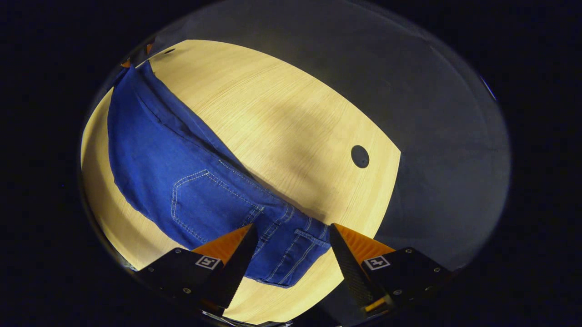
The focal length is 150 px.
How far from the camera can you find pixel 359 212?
0.278 meters

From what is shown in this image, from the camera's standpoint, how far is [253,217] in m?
0.202

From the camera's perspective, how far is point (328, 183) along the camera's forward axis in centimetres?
27.0

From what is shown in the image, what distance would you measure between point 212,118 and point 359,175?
333 mm

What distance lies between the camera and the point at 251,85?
27.2cm

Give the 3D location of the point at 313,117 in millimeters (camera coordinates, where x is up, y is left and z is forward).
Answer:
(124, -48, 302)

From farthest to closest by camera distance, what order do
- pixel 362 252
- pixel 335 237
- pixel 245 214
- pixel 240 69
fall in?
pixel 240 69 > pixel 245 214 > pixel 335 237 > pixel 362 252

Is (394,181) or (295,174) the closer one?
(295,174)

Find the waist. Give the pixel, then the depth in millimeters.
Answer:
(291, 254), 199 millimeters

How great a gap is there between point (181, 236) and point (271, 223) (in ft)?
0.489

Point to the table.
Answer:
[282, 113]

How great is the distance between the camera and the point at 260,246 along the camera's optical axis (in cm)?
18.9

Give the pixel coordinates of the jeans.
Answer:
[159, 150]

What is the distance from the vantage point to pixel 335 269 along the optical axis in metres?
0.222

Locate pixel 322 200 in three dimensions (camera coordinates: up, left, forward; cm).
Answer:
(-7.0, -5.5, 25.5)

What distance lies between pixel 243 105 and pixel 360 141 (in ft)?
0.952

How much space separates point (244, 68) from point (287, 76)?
0.386ft

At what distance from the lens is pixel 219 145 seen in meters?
0.219

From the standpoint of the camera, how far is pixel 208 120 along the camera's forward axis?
22.1 centimetres

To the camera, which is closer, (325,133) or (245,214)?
(245,214)
